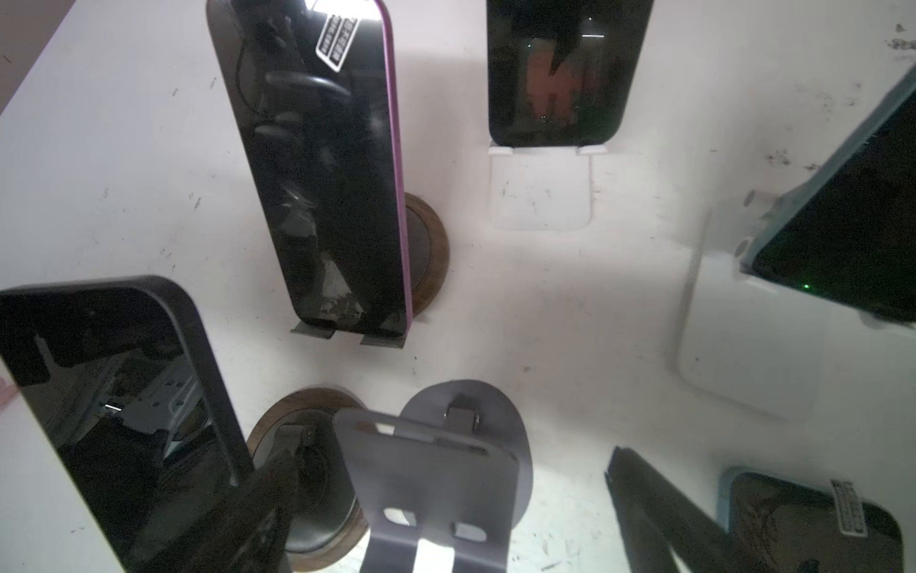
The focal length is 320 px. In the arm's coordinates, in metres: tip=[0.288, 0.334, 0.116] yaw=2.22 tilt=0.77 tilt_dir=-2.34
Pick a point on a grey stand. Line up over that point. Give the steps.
Grey stand: at (440, 472)
Where the gripper would land: (458, 465)
Gap right in the image: about -0.007 m
Gap up in the image: about -0.003 m
Image right, in the arm's axes = (cos(yaw), sin(yaw)) = (cos(2.22), sin(2.22)) = (-0.605, 0.797)
Image up, in the arm's axes = (-sin(yaw), cos(yaw)) = (-0.797, -0.605)
Move = gap right * image right + gap up * image up = -0.007 * (-0.605, 0.797) + (-0.003) * (-0.797, -0.605) = (0.007, -0.004) m
Goal = tip + move = (0.288, 0.334) + (0.007, -0.004) = (0.295, 0.330) m
Distance to move = sqrt(0.007^2 + (-0.004)^2) = 0.008 m
Lined up already (within 0.02 m)? 0.008 < 0.02, so yes
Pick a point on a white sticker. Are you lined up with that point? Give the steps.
White sticker: at (338, 32)
Where the gripper would land: (458, 465)
Gap right in the image: about -0.040 m
Gap up in the image: about 0.132 m
Image right, in the arm's axes = (cos(yaw), sin(yaw)) = (cos(2.22), sin(2.22)) = (-0.605, 0.797)
Image up, in the arm's axes = (-sin(yaw), cos(yaw)) = (-0.797, -0.605)
Move = gap right * image right + gap up * image up = -0.040 * (-0.605, 0.797) + 0.132 * (-0.797, -0.605) = (-0.081, -0.112) m
Goal = tip + move = (0.288, 0.334) + (-0.081, -0.112) = (0.207, 0.222) m
Distance to move = sqrt((-0.081)^2 + (-0.112)^2) = 0.138 m
Lined up (within 0.02 m)? 0.138 >= 0.02, so no
